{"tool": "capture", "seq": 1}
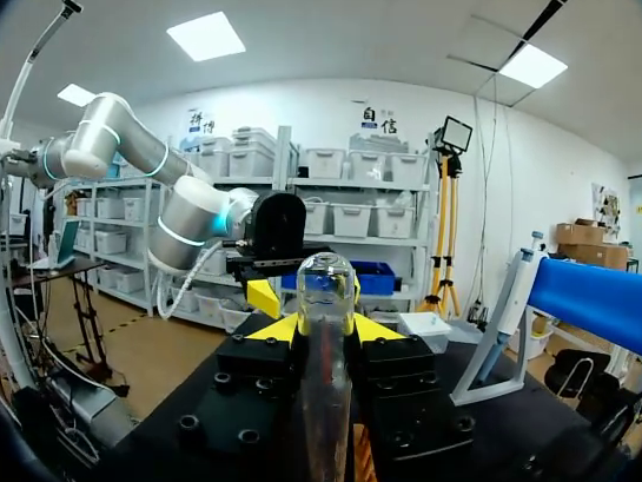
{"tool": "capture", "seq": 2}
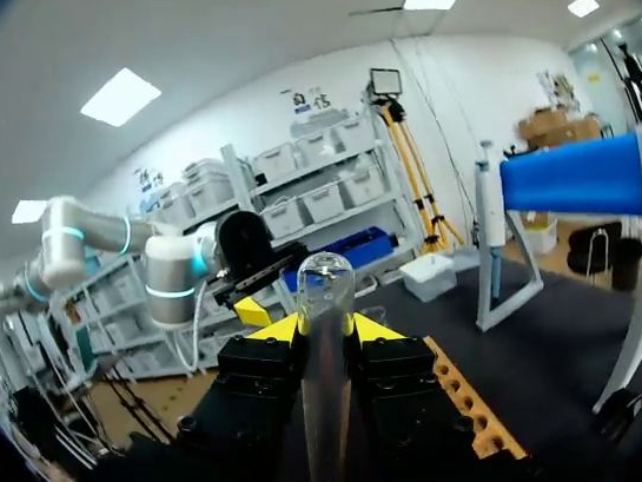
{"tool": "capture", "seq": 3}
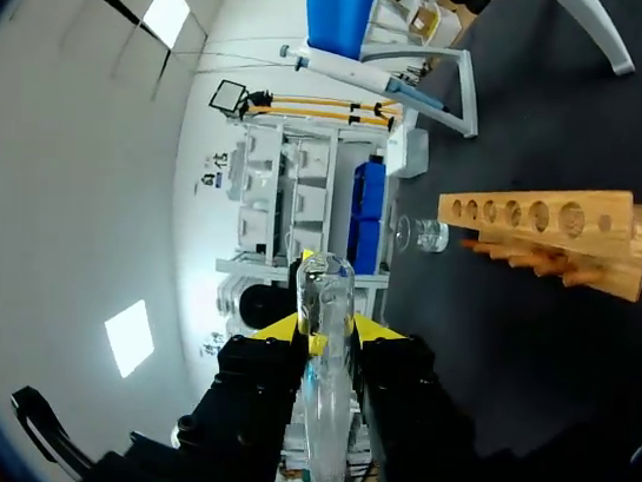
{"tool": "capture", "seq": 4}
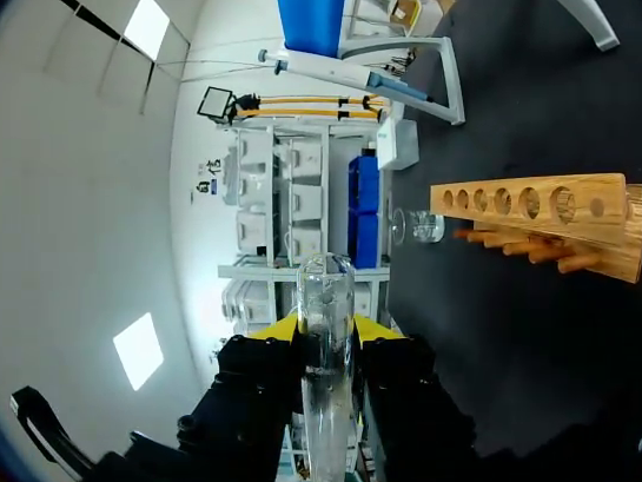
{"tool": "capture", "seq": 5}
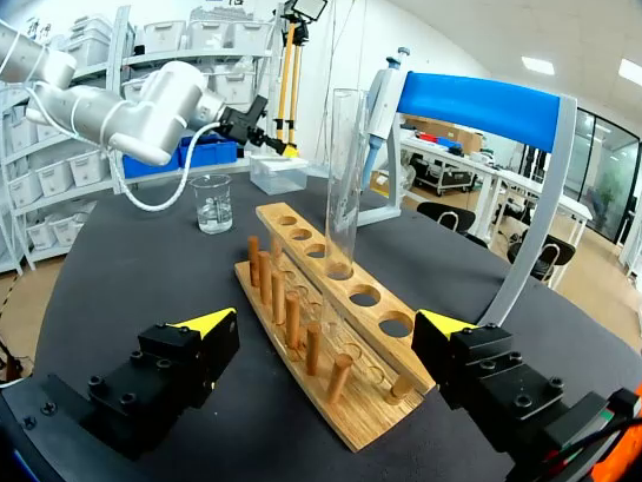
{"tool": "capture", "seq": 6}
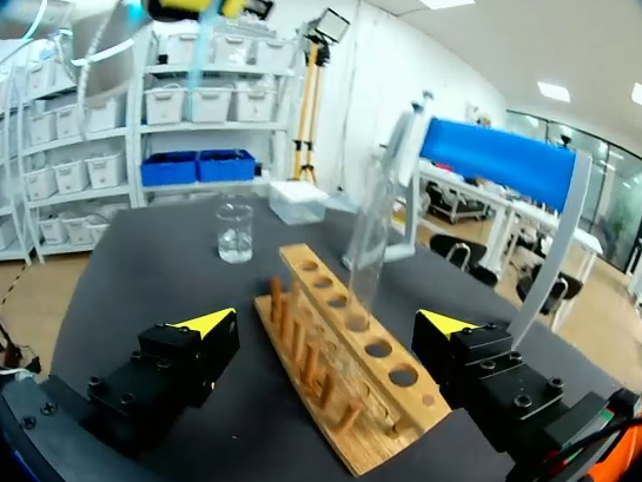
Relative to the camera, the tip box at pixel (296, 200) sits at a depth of 2 feet.
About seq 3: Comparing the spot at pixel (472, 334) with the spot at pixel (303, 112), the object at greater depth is the spot at pixel (303, 112).
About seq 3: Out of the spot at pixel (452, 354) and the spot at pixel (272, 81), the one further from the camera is the spot at pixel (272, 81).
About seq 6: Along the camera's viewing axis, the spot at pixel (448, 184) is 6 feet out.
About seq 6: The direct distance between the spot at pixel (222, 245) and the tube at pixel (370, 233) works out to 1 foot.
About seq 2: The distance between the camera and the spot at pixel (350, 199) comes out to 6 feet.
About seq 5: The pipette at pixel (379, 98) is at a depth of 1 foot.
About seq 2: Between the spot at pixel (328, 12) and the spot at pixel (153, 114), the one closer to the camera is the spot at pixel (328, 12).
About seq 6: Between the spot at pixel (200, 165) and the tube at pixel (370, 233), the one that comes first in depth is the tube at pixel (370, 233).
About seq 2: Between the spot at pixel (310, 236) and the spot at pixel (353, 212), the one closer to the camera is the spot at pixel (353, 212).
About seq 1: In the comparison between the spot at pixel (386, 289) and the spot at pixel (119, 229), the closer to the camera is the spot at pixel (386, 289).
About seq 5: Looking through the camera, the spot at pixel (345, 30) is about 7 feet away.
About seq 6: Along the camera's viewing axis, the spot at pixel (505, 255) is 8 feet out.
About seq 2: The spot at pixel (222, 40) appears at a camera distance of 5 feet.
